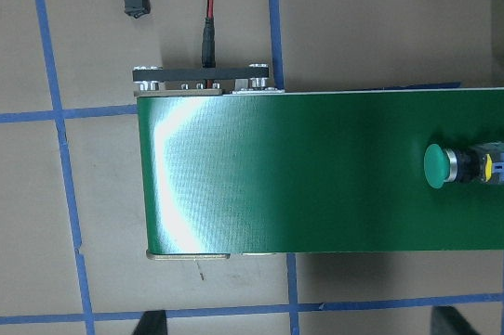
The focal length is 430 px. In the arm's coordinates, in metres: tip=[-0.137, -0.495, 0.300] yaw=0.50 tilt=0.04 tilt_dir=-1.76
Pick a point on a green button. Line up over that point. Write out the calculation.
Green button: at (436, 159)
Going straight down, the gripper lands at: (284, 188)
Error right in the picture ≈ 0.130 m
Error up in the picture ≈ 0.028 m
Picture right, in the arm's axes = (cos(yaw), sin(yaw)) = (cos(0.50), sin(0.50)) = (0.878, 0.479)
Picture up, in the arm's axes = (-sin(yaw), cos(yaw)) = (-0.479, 0.878)
Move = error right × picture right + error up × picture up = 0.130 × (0.878, 0.479) + 0.028 × (-0.479, 0.878) = (0.101, 0.087) m
Goal = tip + move = (-0.137, -0.495) + (0.101, 0.087) = (-0.036, -0.408) m
Distance to move = √(0.101² + 0.087²) = 0.133 m
Lined up before moving (within 0.02 m)? 0.133 ≥ 0.02, so no
